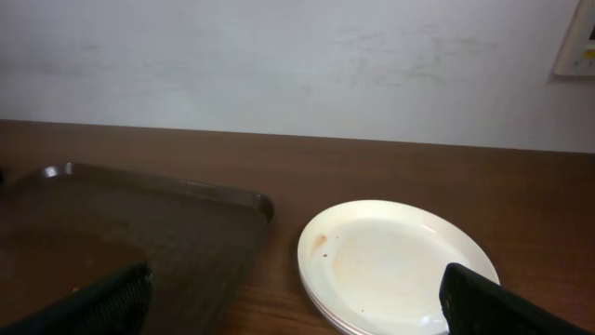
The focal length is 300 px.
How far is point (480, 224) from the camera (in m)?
0.382
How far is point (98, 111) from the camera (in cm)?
69.3
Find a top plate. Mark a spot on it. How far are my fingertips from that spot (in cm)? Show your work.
Where the fingertips would meet: at (294, 277), depth ≈ 9.5 cm
Top plate: at (395, 261), depth ≈ 31.6 cm
Ahead = object depth − fingertip depth = 31.6 − 9.5 = 22.1 cm
Right of the fingertips ≈ 10.6 cm
Down from the fingertips ≈ 6.5 cm
Straight-line distance = √(ahead² + right² + down²) = √(22.1² + 10.6² + 6.5²) = 25.4 cm
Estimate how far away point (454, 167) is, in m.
0.513
